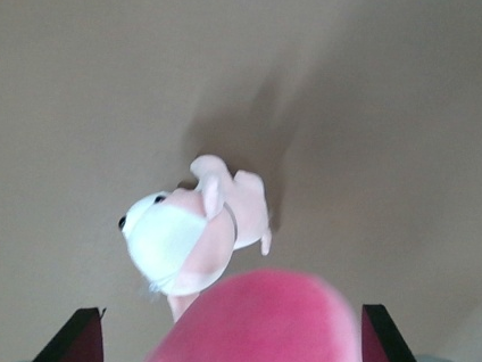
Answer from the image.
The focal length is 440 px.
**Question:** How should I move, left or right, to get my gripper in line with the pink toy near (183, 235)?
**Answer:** Left for the pink toy near (183, 235).

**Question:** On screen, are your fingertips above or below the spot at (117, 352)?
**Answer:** The fingertips appear above the spot at (117, 352) in the picture.

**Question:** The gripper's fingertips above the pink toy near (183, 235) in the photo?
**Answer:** No.

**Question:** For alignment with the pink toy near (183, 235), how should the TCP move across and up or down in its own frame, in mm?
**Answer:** Shift 59 millimetres left and 46 millimetres down.

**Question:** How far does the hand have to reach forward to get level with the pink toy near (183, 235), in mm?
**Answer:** Close to 245 millimetres.

